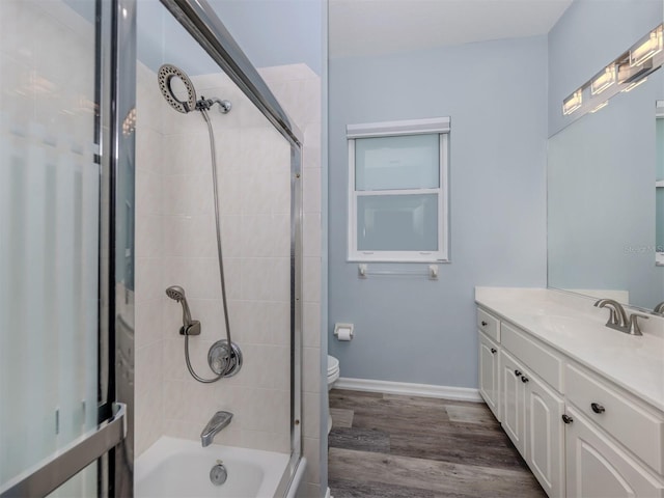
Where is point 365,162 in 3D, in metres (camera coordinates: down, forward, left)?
(-0.74, 2.38, -0.29)

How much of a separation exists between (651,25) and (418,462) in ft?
8.18

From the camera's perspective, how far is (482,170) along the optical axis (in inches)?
84.4

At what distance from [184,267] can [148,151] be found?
0.47m

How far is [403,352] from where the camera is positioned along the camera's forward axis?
7.38ft

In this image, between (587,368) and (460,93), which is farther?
(460,93)

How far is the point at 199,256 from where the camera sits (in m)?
1.18

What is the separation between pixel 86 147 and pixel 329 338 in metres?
2.18

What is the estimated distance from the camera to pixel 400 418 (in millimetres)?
1893

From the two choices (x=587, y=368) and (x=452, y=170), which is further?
(x=452, y=170)

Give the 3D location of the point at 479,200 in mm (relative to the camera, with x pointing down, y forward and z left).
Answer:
(-373, 2150, -1145)

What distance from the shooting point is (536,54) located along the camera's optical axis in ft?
6.84

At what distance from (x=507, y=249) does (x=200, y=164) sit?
2.15 m

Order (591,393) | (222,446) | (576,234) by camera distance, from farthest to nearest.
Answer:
(576,234) > (222,446) > (591,393)

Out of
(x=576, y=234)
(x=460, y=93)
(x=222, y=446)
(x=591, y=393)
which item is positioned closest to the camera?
(x=591, y=393)

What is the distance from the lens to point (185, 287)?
118 cm

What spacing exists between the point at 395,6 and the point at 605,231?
1943 millimetres

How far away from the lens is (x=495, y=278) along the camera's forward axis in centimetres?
213

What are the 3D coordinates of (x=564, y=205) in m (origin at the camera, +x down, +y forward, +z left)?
(-0.30, 1.92, -1.61)

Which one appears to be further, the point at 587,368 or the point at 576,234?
the point at 576,234

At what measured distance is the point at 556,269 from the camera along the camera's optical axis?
6.51ft

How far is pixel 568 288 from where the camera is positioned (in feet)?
6.15

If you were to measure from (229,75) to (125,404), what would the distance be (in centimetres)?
91
